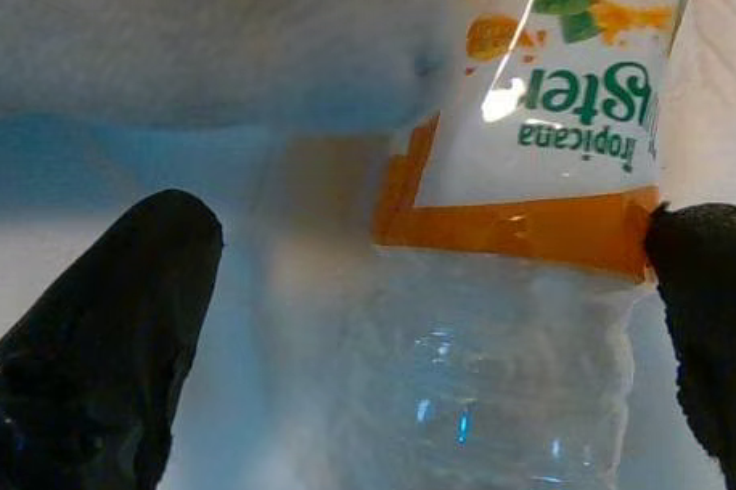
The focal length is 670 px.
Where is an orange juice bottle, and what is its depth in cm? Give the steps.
Pixel: (519, 200)
Opposite edges: (401, 151), (658, 194)
Size in pixels = √((658 − 401)² + (194 − 151)²) = 261 px
True size ≈ 4.1 cm
Distance = focal length × true size / size in pixels = 670 × 4.1 / 261 = 10.5 cm
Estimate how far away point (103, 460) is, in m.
0.06
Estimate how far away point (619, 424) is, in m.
0.10
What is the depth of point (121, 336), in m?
0.07
